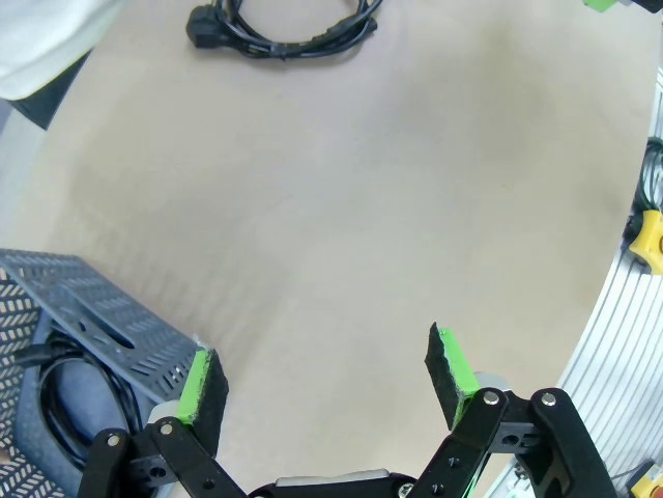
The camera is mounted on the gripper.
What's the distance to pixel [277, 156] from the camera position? 12.3 inches.
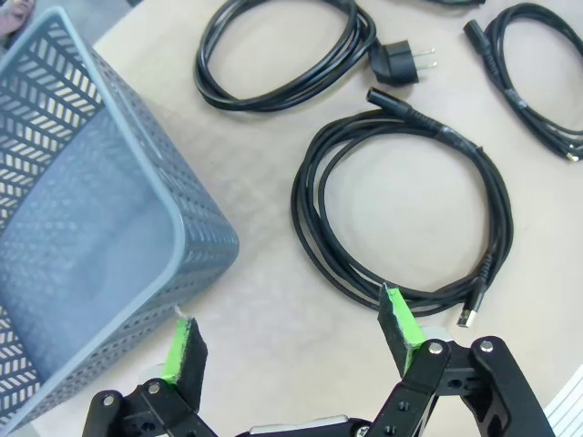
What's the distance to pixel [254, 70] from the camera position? 10.4 inches.
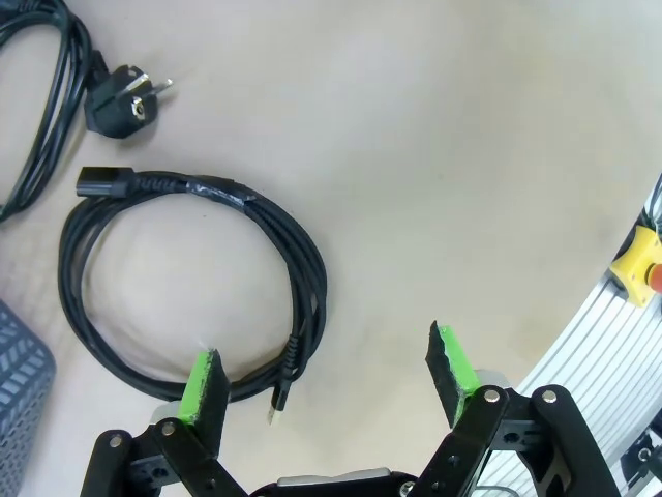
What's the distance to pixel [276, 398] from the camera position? 8.5 inches.
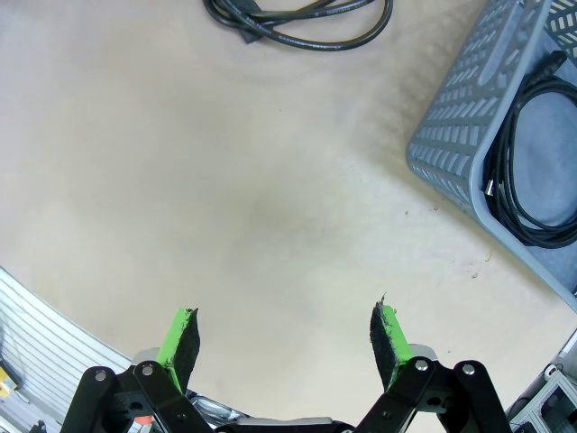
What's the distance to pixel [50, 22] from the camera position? 8.2 inches.
